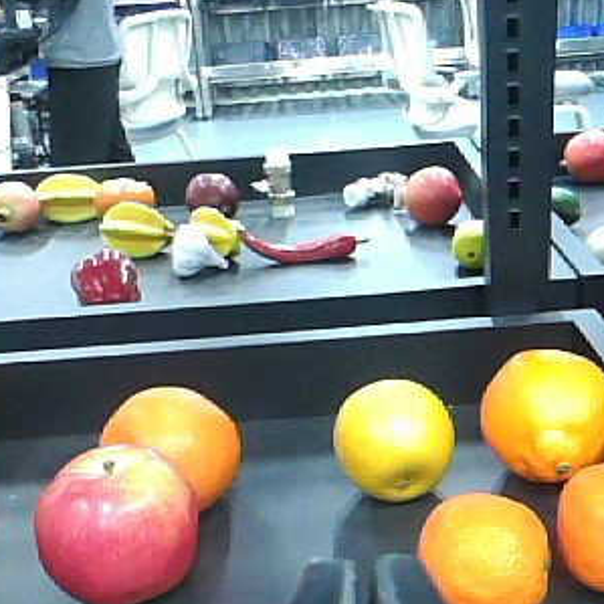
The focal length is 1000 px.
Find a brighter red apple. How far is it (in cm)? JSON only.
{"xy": [116, 516], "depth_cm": 56.7}
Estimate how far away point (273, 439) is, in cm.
81.2
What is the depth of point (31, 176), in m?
1.564
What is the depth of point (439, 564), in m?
0.545
